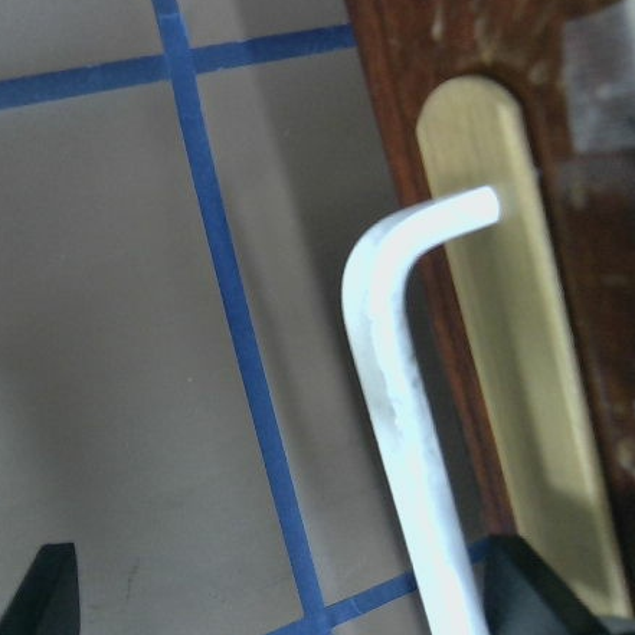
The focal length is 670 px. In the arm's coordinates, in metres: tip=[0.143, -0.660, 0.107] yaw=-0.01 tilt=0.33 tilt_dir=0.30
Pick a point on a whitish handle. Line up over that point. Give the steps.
Whitish handle: pixel (393, 385)
Spot straight below the gripper: (171, 455)
Offset right in the image: about 0.011 m
Offset up in the image: about 0.044 m
Image right, in the arm's axes = (cos(yaw), sin(yaw)) = (cos(-0.01), sin(-0.01)) = (1.000, -0.010)
Image up, in the arm's axes = (-sin(yaw), cos(yaw)) = (0.010, 1.000)
Move = offset right * image right + offset up * image up = 0.011 * (1.000, -0.010) + 0.044 * (0.010, 1.000) = (0.011, 0.044) m
Goal = tip + move = (0.143, -0.660) + (0.011, 0.044) = (0.154, -0.616) m
Distance to move = sqrt(0.011^2 + 0.044^2) = 0.045 m
Lined up to begin with (within 0.02 m)? 0.045 >= 0.02, so no
